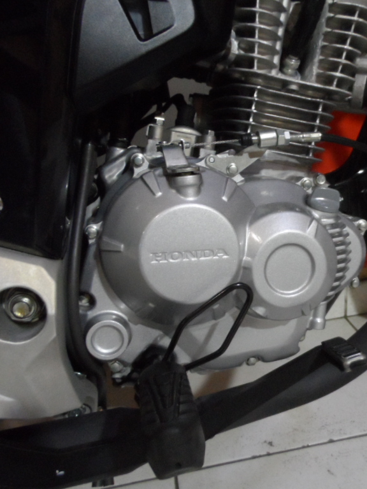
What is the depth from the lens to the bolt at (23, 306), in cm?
38.0
